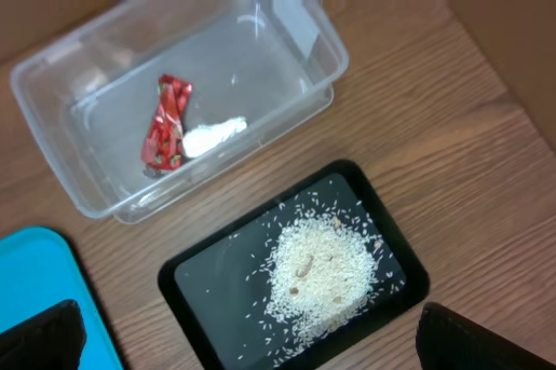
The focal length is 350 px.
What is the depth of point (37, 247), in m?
0.440
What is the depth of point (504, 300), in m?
0.429
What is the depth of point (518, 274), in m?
0.433
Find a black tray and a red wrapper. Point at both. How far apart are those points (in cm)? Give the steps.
Black tray: at (209, 295), depth ≈ 43.2 cm
Red wrapper: at (161, 150), depth ≈ 41.3 cm
Difference in the image plane ≈ 18.5 cm
Depth difference = 43.2 - 41.3 = 1.9 cm
Distance = √(difference in the image plane² + depth difference²) = √(18.5² + 1.9²) = 18.6 cm
